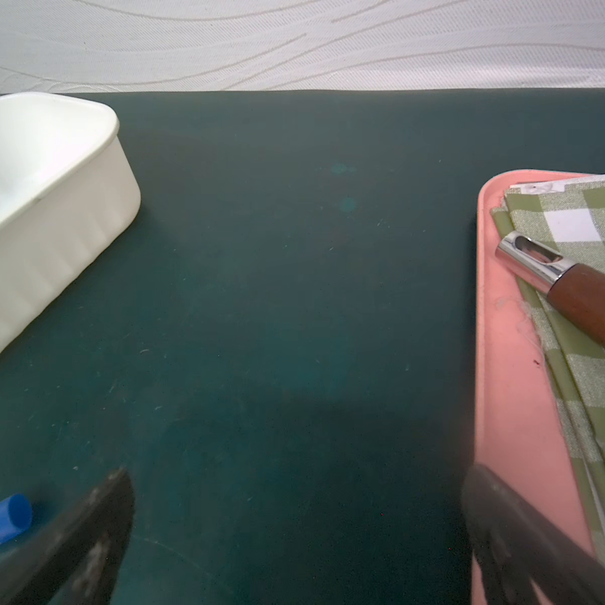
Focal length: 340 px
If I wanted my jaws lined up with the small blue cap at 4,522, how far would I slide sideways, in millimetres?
left 124 millimetres
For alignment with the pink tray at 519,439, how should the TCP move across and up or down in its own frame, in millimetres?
right 97 millimetres, then down 30 millimetres
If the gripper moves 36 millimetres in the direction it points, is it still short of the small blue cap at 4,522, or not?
no
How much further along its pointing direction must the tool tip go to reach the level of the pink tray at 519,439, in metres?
0.044 metres
